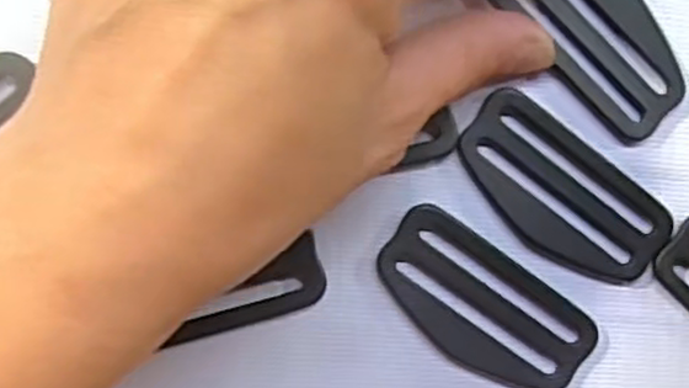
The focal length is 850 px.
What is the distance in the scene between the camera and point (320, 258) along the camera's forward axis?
0.214 meters

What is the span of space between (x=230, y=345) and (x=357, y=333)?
31mm

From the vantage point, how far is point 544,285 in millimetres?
215

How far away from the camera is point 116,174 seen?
157mm

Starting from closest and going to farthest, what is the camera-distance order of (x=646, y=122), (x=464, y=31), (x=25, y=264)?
(x=25, y=264), (x=464, y=31), (x=646, y=122)

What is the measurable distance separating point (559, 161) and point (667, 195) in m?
0.030

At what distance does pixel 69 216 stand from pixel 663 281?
5.67 inches

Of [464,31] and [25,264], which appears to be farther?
[464,31]

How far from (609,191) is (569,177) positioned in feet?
0.038

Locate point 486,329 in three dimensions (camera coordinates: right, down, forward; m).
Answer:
(0.037, 0.035, 0.216)

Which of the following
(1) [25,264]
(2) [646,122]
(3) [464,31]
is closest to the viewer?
(1) [25,264]

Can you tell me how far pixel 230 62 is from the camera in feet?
0.503

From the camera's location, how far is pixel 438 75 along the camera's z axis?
0.190 meters

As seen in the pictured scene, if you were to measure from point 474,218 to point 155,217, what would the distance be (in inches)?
3.47

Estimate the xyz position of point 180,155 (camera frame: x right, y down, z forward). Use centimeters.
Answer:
(-2.7, -0.6, 15.4)

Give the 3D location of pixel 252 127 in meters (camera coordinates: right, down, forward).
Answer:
(-0.015, -0.011, 0.154)

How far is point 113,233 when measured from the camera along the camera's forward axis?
0.156m

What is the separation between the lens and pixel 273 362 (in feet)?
0.705

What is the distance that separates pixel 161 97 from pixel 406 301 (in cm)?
8.8

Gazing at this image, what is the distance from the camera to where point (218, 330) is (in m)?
0.213

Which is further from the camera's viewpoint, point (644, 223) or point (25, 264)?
point (644, 223)

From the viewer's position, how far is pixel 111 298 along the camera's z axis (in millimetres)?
158
